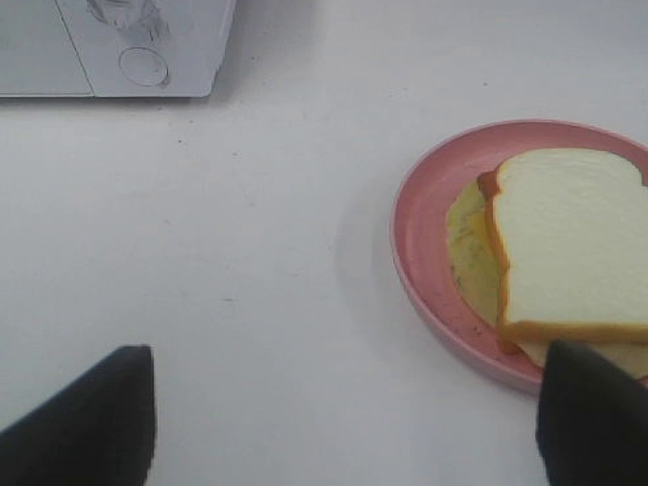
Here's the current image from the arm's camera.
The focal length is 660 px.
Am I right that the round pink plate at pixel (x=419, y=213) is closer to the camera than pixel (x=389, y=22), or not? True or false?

true

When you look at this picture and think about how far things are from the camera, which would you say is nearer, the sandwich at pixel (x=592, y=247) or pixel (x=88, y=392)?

pixel (x=88, y=392)

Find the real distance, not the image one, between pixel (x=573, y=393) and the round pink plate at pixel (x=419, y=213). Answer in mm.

338 mm

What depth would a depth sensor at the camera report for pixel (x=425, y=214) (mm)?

439 mm

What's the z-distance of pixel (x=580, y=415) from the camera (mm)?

103 mm

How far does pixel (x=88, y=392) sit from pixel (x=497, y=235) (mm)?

313 mm

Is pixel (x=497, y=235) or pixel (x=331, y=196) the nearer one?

pixel (x=497, y=235)

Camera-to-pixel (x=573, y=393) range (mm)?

105 mm

